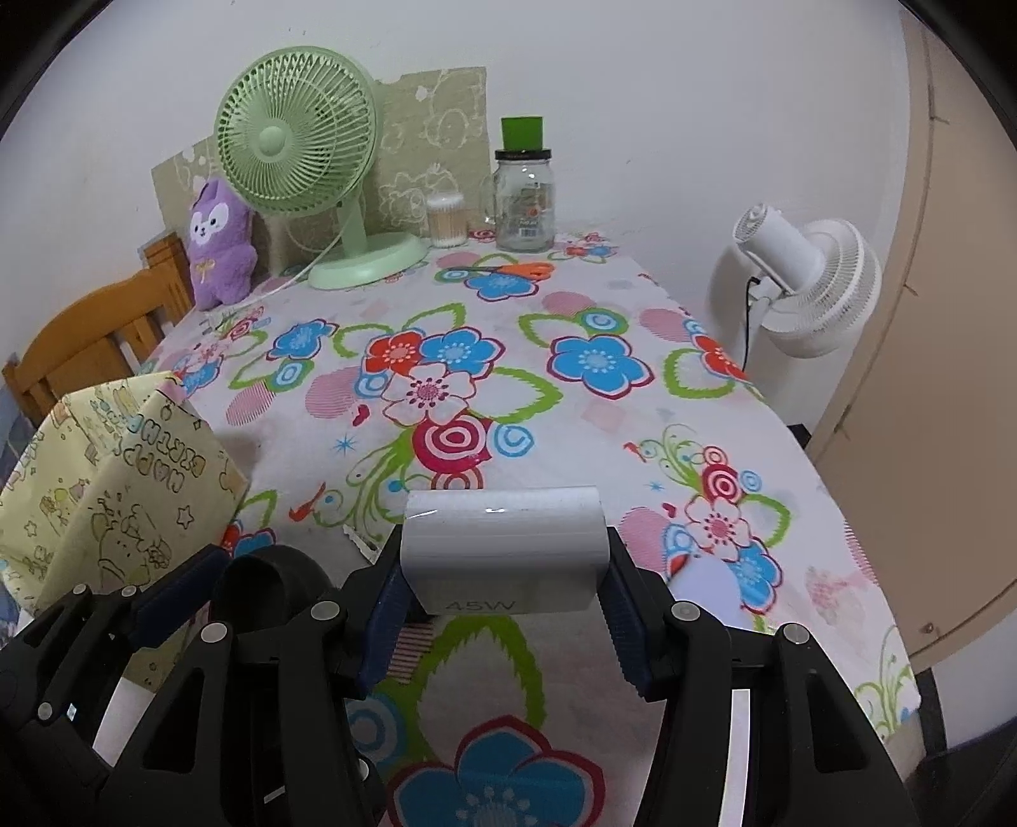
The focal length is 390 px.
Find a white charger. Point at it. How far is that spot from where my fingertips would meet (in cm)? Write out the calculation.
Where the fingertips would meet: at (508, 544), depth ≈ 12.9 cm
White charger: at (503, 551), depth ≈ 9.7 cm
Ahead = object depth - fingertip depth = 9.7 - 12.9 = -3.2 cm
Right of the fingertips ≈ -0.2 cm
Down from the fingertips ≈ -0.7 cm
Straight-line distance = sqrt(ahead^2 + right^2 + down^2) = sqrt((-3.2)^2 + (-0.2)^2 + (-0.7)^2) = 3.3 cm
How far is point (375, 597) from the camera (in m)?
0.082
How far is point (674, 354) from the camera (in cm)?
29.9
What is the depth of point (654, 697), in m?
0.062
